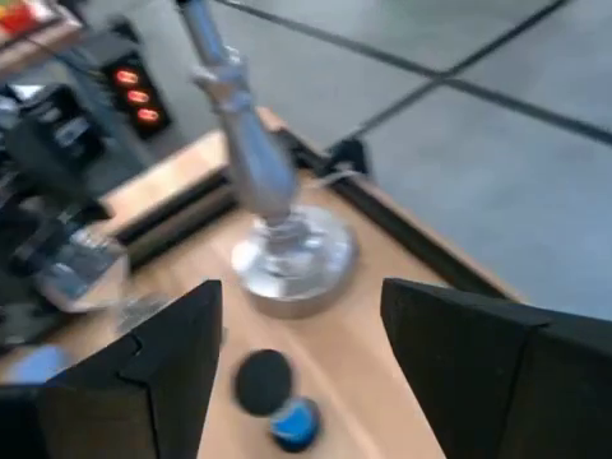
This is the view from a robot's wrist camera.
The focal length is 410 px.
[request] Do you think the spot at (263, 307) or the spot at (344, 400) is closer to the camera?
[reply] spot at (344, 400)
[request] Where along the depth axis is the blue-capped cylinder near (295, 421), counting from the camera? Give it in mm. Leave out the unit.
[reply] 335
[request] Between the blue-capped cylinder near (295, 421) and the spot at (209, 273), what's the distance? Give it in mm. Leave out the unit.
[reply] 211
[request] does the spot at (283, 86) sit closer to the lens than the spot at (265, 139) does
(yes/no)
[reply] No.
